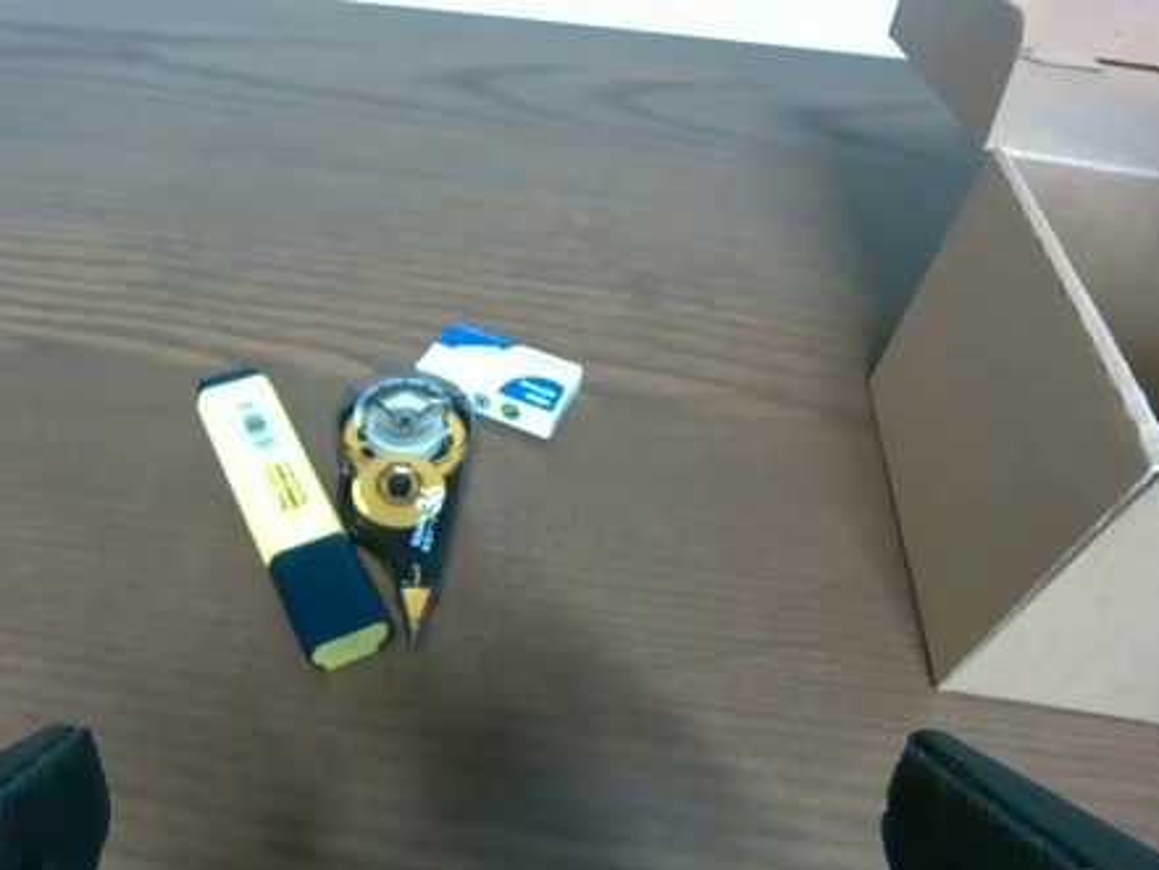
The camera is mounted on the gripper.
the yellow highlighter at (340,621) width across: 2.4 cm.
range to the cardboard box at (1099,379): 19.4 cm.
